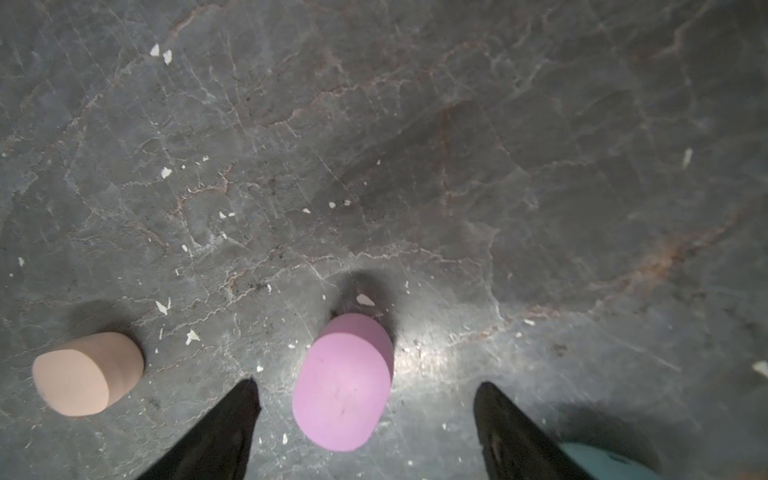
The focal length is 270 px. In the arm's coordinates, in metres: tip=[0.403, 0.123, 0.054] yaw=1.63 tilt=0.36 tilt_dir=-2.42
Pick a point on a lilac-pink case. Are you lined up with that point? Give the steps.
Lilac-pink case: pixel (343, 383)
Going straight down, the gripper lands at: (374, 361)
Error right in the picture ≈ -0.014 m
Error up in the picture ≈ -0.011 m
Picture right, in the arm's axes = (cos(yaw), sin(yaw)) = (cos(1.63), sin(1.63)) = (-0.059, 0.998)
Picture up, in the arm's axes = (-sin(yaw), cos(yaw)) = (-0.998, -0.059)
Move = error right × picture right + error up × picture up = -0.014 × (-0.059, 0.998) + (-0.011) × (-0.998, -0.059) = (0.012, -0.013) m
Target = tip + move = (0.403, 0.123) + (0.012, -0.013) = (0.415, 0.110) m
Distance to move = √(0.012² + (-0.013)²) = 0.018 m
Lined up (within 0.02 m)? 0.018 < 0.02, so yes
